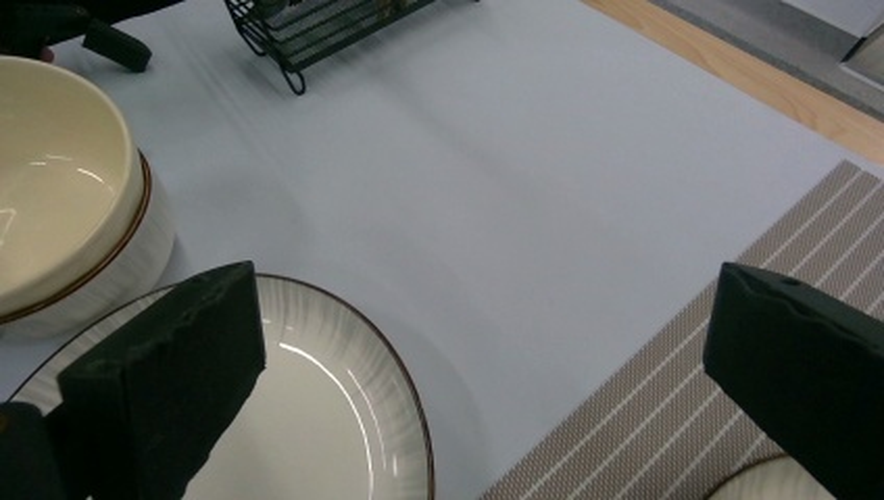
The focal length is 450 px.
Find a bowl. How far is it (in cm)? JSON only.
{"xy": [84, 205], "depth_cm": 23.2}
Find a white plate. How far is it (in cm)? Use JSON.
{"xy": [326, 436], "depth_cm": 20.1}
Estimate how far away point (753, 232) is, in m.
0.273
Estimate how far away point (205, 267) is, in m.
0.264
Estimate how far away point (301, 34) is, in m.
0.372
